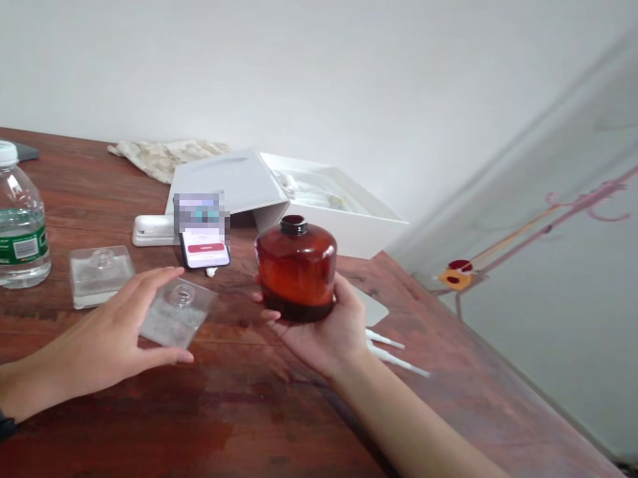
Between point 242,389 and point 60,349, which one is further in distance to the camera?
point 242,389

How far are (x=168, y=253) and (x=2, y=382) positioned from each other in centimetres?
28.1

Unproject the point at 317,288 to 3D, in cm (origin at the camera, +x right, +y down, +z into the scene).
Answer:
(-0.3, 6.4, 31.7)

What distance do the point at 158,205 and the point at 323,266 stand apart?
1.326ft

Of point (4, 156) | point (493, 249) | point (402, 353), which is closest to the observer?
point (4, 156)

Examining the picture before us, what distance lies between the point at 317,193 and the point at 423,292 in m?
0.307

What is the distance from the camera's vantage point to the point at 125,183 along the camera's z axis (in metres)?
0.542

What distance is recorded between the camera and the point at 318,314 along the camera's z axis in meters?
0.338

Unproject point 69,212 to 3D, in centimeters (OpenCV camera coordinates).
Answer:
(-40.7, -5.4, 38.8)

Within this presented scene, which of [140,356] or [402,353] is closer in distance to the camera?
[140,356]

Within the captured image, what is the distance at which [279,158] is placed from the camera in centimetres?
72.7

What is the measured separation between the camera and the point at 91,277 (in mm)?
266

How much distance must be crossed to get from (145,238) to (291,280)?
238 mm

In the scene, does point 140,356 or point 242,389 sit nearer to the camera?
point 140,356

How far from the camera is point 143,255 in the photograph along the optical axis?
387 mm

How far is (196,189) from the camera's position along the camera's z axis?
20.12 inches

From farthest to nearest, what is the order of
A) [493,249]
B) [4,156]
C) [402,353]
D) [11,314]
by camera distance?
1. [493,249]
2. [402,353]
3. [11,314]
4. [4,156]

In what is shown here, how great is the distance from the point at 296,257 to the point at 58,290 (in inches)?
11.15

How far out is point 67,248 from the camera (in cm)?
32.2

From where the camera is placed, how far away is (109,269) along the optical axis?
11.40 inches

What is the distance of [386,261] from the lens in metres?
0.674

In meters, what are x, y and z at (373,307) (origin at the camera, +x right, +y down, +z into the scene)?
(0.065, 0.123, 0.485)

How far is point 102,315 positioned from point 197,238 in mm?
206
